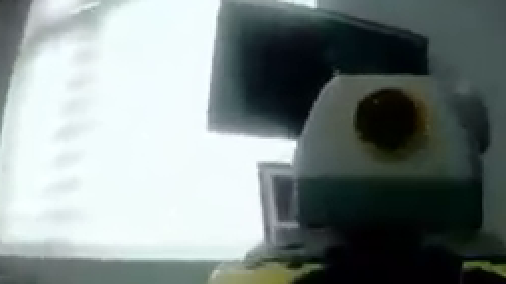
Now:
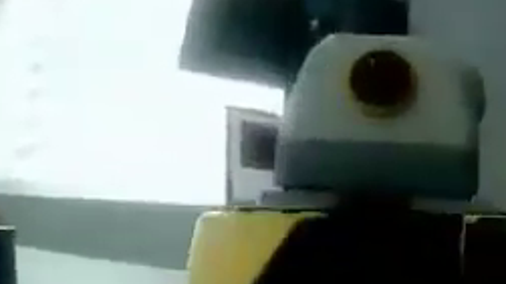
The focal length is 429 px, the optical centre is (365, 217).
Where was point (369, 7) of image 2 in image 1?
[387, 51]
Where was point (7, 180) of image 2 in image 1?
[44, 242]
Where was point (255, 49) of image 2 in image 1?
[280, 104]
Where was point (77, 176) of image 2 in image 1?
[115, 237]
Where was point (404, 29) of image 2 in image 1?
[421, 70]
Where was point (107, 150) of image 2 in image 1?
[143, 210]
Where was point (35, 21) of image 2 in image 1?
[60, 86]
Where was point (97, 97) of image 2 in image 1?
[129, 159]
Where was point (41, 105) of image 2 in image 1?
[73, 169]
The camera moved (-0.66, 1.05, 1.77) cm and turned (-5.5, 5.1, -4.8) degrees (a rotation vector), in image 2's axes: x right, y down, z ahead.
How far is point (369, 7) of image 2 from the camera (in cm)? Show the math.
Same point in image 1: (387, 51)
Lens distortion: too large to triangulate
Depth by eye ≈ 106.1 cm
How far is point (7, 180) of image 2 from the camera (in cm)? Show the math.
Same point in image 1: (44, 242)
Lens distortion: too large to triangulate
Depth by eye ≈ 135.1 cm
